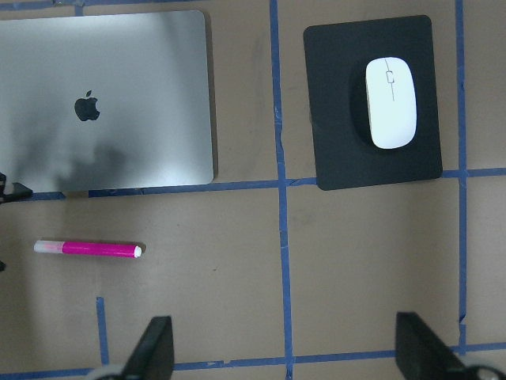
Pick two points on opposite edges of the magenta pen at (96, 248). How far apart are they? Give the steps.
Real size ≈ 13.6 cm
Edge pixels: (34, 246), (140, 251)
Size in the image = √((140 - 34)² + (251 - 246)²) = 106 px
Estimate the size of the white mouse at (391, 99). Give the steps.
Real size ≈ 11.0 cm
Edge pixels: (387, 57), (396, 147)
Size in the image = √((396 - 387)² + (147 - 57)²) = 90 px
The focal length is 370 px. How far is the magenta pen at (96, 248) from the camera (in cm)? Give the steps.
Distance from the camera = focal length · real size / size in the image = 370 · 13.6 / 106 = 47.5 cm
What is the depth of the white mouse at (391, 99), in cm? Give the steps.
Distance from the camera = focal length · real size / size in the image = 370 · 11.0 / 90 = 45.2 cm
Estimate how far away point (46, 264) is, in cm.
47.0
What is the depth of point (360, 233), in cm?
47.9
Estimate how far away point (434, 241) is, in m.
0.482
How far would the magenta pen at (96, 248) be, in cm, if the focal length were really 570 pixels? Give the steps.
Distance from the camera = focal length · real size / size in the image = 570 · 13.6 / 106 = 73.1 cm
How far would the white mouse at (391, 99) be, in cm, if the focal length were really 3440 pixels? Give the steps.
Distance from the camera = focal length · real size / size in the image = 3440 · 11.0 / 90 = 420.4 cm
